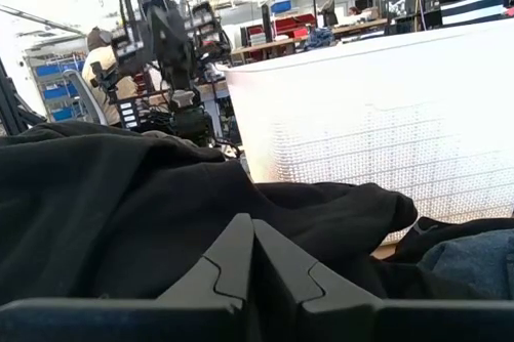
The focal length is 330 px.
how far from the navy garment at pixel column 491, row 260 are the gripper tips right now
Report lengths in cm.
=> 18.7 cm
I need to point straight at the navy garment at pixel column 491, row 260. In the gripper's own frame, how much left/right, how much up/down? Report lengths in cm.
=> 15.9 cm to the right, 6.0 cm down
